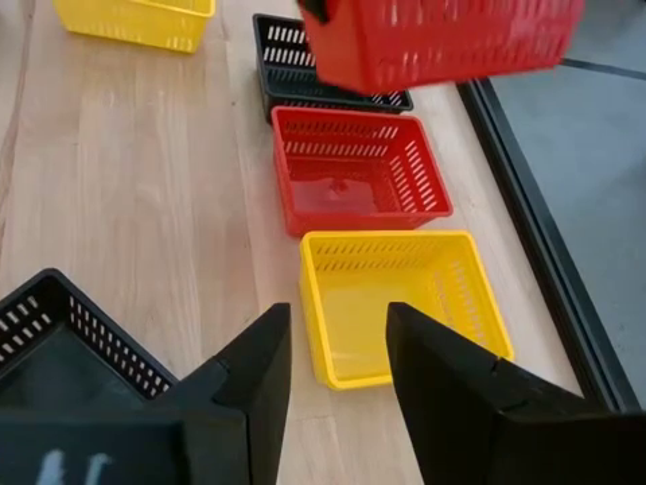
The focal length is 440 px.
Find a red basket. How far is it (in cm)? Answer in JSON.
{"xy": [389, 45], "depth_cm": 22.0}
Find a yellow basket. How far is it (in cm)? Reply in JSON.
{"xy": [162, 24], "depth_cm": 41.3}
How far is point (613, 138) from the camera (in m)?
2.223
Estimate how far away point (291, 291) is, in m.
0.366
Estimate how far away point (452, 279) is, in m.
0.373
